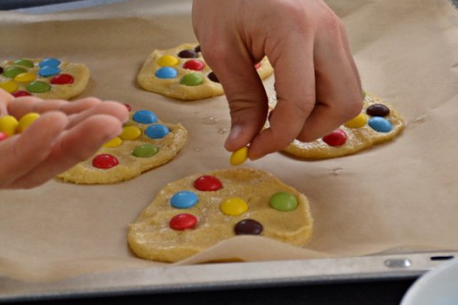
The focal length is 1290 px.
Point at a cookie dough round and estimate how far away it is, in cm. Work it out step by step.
Pixel: (213, 218)
Edges: (129, 229), (306, 199)
Size in the image = sqrt((306 - 129)^2 + (229 - 199)^2) = 180 px
Actual size: about 9.0 cm
Depth = focal length * actual size / size in the image = 1290 * 9.0 / 180 = 64.5 cm
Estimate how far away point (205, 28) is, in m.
0.645
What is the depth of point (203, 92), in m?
0.789
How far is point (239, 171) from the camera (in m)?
0.690
